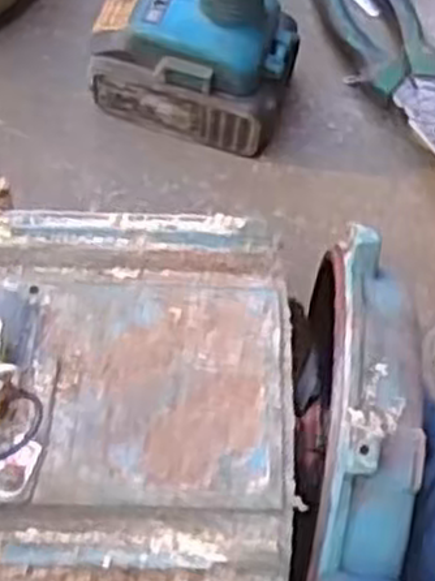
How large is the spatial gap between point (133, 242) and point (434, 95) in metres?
0.257

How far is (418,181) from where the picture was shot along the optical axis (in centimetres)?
56.6

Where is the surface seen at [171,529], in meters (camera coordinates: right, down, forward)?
(-0.015, 0.076, 0.319)

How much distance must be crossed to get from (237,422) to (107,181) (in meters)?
0.267

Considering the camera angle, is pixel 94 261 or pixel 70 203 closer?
pixel 94 261

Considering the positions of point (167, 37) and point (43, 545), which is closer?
point (43, 545)

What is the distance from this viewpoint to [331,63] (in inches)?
23.07

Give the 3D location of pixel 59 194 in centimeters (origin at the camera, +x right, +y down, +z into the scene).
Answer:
(-9.3, -5.7, 55.6)

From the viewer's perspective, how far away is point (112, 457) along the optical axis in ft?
1.031

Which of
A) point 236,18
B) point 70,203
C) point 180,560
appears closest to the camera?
point 180,560

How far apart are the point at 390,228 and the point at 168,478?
281 mm

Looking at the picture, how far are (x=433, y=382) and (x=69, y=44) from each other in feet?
0.988

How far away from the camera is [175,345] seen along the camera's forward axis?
32.8 centimetres

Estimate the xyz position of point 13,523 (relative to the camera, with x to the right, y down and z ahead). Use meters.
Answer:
(-0.066, 0.074, 0.316)

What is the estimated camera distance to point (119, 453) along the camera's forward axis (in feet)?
1.034

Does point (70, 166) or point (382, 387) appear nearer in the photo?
point (382, 387)

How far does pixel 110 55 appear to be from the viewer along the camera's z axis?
1.695 feet

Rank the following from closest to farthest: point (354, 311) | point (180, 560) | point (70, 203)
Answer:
point (180, 560), point (354, 311), point (70, 203)

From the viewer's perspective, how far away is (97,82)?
0.537 meters

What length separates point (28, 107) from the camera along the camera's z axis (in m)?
0.568

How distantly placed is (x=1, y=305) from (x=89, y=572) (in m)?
0.091

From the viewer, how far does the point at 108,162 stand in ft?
1.836

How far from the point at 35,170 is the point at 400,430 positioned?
1.001 ft
